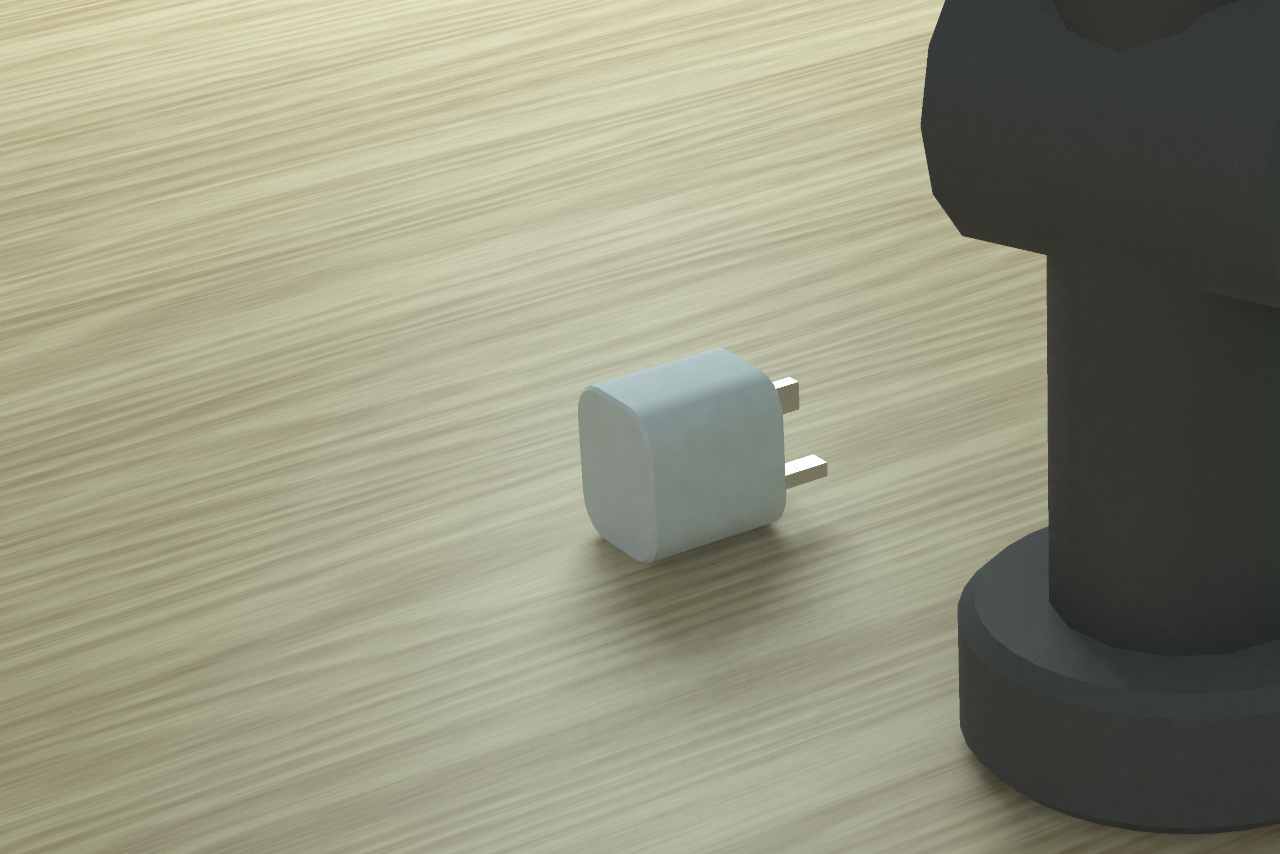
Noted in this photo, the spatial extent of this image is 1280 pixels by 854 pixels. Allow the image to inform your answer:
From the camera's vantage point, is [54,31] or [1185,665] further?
[54,31]

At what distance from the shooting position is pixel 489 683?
841 mm

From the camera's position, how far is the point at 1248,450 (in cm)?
74.3

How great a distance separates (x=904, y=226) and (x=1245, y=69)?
1.361 feet

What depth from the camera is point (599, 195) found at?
1.145 m

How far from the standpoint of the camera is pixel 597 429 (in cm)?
89.5

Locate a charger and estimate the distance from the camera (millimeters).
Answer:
(687, 453), 880 millimeters

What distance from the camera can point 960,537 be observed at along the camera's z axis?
2.951 feet

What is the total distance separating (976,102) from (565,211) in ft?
1.365

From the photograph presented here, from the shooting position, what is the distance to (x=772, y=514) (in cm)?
90.3

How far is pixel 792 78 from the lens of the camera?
4.077 feet

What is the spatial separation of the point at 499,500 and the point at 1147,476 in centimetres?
24.0

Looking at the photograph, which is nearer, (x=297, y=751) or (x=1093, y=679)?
(x=1093, y=679)

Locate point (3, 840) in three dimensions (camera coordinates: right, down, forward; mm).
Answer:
(-144, 94, 786)

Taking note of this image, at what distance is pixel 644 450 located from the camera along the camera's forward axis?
0.876 metres

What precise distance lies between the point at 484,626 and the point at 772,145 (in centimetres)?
35.4

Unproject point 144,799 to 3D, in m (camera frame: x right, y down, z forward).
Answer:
(-0.114, 0.086, 0.799)

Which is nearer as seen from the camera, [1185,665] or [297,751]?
[1185,665]
